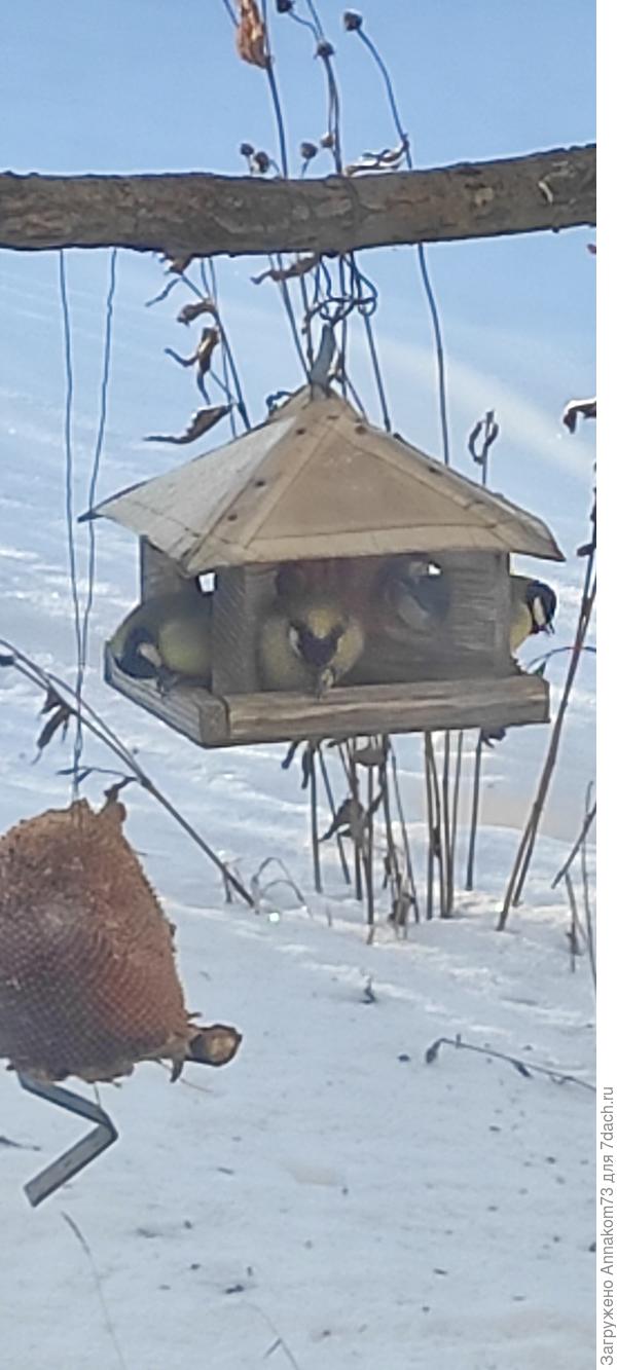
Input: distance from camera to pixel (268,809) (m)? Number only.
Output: 2.71
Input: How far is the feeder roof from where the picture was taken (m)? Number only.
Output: 1.55
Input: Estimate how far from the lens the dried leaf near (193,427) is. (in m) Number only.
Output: 1.66
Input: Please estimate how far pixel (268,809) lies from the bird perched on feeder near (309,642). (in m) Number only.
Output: 1.13
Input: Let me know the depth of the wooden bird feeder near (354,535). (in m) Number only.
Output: 1.54
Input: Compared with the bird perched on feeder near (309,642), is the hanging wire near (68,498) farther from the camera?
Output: yes
